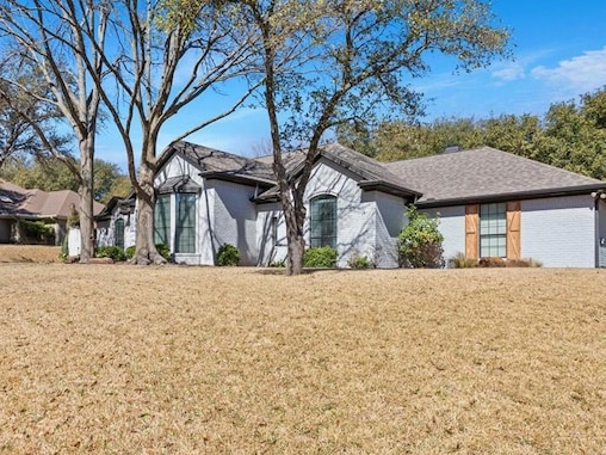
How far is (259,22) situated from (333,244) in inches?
355

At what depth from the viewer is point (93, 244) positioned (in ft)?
68.0

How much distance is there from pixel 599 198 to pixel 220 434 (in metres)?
15.7

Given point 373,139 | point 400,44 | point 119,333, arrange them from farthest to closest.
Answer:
point 373,139 > point 400,44 > point 119,333

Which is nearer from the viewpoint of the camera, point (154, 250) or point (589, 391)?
point (589, 391)

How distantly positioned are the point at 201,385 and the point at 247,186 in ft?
52.8

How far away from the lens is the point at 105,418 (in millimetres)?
4772

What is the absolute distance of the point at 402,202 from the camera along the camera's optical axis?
19.4 metres

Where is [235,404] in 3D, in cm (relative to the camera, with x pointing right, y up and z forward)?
(-70, -183, 518)

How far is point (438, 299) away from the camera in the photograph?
350 inches

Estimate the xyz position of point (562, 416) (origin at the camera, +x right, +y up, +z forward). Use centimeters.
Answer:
(248, -180, 490)

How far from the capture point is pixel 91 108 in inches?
828

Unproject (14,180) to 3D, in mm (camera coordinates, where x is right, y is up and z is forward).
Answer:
(-30576, 4932, 52574)

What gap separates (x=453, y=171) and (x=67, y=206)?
99.8 feet

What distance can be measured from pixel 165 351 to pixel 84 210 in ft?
51.1

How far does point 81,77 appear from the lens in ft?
68.1

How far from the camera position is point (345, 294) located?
31.4ft

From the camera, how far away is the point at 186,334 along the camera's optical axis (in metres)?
7.14

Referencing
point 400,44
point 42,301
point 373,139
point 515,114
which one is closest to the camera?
point 42,301

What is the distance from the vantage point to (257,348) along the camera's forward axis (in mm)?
6701

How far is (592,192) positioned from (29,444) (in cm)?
1650

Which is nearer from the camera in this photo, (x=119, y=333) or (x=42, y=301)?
(x=119, y=333)

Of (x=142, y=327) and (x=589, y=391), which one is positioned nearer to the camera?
(x=589, y=391)
